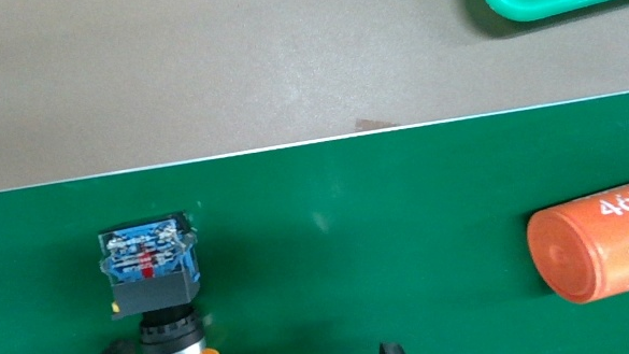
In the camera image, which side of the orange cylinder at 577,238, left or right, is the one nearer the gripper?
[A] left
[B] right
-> A
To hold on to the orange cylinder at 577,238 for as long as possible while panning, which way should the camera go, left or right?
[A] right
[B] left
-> A
